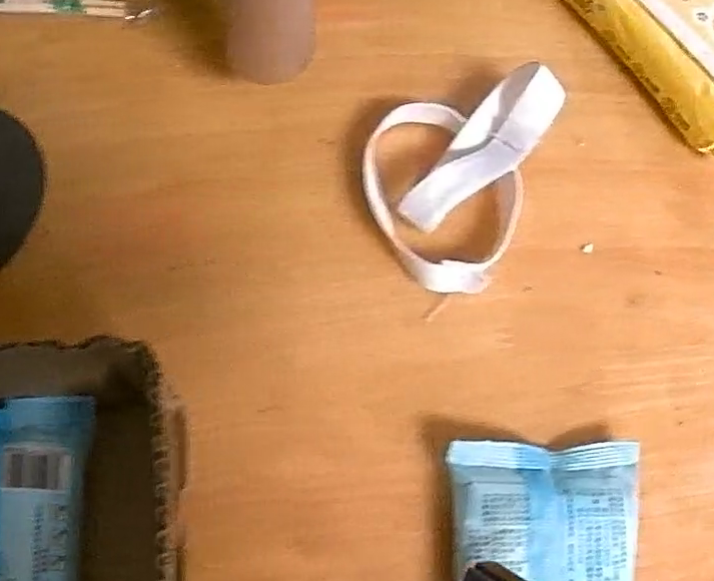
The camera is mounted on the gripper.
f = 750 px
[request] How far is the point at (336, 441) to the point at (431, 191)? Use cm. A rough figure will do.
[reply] 10cm.
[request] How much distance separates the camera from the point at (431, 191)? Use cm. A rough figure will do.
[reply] 27cm.
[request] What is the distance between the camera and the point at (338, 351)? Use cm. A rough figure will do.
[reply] 27cm.
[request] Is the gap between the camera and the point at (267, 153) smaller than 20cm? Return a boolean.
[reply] False
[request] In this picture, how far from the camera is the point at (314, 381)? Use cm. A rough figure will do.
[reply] 27cm.
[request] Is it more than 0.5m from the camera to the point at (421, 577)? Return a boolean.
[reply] False
